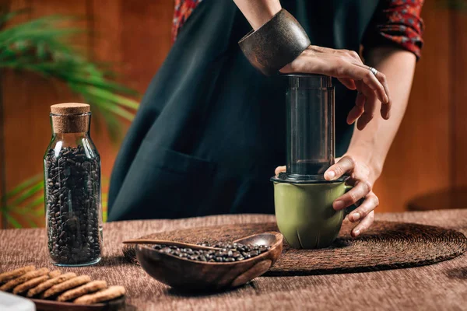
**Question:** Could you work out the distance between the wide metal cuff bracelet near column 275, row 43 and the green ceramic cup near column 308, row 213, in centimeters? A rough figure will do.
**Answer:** 23

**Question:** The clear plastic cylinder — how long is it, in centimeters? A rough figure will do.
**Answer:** 14

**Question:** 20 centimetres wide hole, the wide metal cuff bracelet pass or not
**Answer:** yes

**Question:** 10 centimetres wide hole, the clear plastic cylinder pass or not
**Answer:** yes

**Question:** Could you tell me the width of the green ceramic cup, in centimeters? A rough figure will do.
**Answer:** 9

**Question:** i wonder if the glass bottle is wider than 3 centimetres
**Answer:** yes

